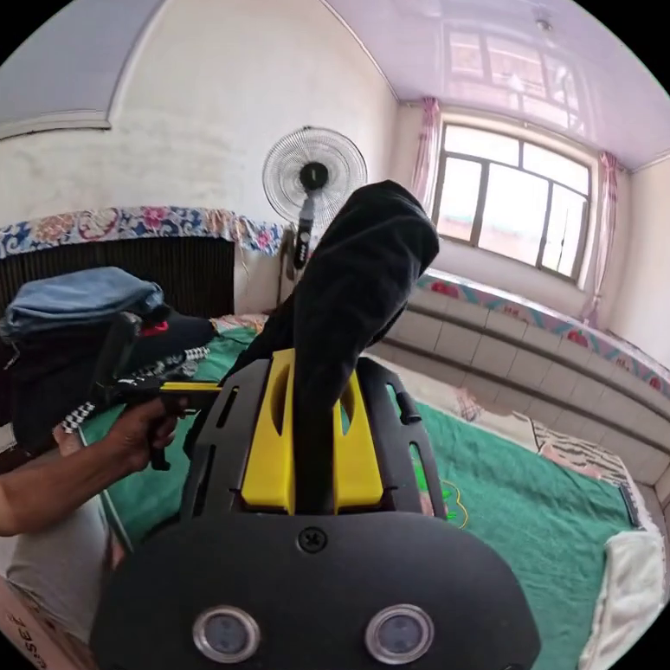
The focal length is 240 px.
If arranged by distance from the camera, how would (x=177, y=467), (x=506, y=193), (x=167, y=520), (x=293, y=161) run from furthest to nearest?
(x=506, y=193), (x=293, y=161), (x=177, y=467), (x=167, y=520)

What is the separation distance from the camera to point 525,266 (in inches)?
167.51

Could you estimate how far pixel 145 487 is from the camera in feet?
1.981

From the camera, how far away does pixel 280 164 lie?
195.0cm

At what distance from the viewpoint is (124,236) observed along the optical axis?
1417 mm

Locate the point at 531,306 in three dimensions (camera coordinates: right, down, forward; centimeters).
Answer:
(206.9, -34.0, 208.8)

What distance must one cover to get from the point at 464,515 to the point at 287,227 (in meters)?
3.383

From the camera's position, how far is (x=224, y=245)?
232.4 cm

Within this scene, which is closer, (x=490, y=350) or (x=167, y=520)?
(x=167, y=520)

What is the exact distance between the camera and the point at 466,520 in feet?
2.320

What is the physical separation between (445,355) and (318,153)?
2.493 metres

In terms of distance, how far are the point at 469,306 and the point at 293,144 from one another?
7.825 feet

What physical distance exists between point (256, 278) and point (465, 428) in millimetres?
2800

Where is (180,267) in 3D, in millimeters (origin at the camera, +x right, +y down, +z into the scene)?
(-1437, -672, 1970)

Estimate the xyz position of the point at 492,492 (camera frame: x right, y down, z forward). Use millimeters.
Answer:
(742, 694, 828)

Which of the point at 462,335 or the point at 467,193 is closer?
the point at 462,335

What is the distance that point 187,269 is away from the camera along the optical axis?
2.043 m

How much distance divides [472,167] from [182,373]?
647.5 centimetres

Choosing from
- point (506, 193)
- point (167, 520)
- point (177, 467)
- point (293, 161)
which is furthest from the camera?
point (506, 193)

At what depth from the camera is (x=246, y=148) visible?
2.240 meters

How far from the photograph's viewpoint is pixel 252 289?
2998 mm

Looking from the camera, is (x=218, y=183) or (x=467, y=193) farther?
(x=467, y=193)

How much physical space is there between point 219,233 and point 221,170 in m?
0.745
